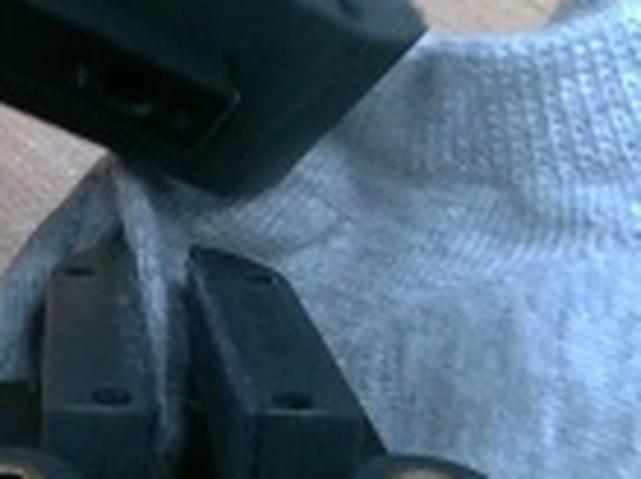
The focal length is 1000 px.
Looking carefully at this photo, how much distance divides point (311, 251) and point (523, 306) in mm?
20

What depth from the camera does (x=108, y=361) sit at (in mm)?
78

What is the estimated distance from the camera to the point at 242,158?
94 mm

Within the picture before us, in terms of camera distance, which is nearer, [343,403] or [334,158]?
[343,403]

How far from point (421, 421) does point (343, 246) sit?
0.061 feet

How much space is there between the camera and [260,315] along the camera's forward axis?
85 mm

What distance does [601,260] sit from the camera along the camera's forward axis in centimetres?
8.8

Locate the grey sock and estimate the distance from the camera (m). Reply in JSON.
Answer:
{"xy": [578, 209], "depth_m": 0.090}

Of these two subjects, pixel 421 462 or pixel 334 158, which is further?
pixel 334 158

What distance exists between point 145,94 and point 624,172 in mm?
40

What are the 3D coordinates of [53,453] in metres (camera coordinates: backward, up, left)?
(-0.071, -0.016, 0.020)

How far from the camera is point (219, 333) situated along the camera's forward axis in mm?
81

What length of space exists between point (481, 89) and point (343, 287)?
21mm

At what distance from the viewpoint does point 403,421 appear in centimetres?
8.7

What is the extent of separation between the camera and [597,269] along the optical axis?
0.088 meters

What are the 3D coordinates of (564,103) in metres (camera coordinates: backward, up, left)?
(-0.089, 0.011, -0.019)

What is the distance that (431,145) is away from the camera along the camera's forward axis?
3.66 inches
